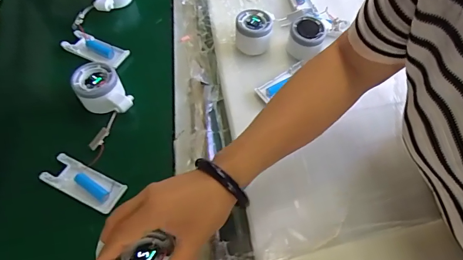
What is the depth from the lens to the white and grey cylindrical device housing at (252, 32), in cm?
58.6
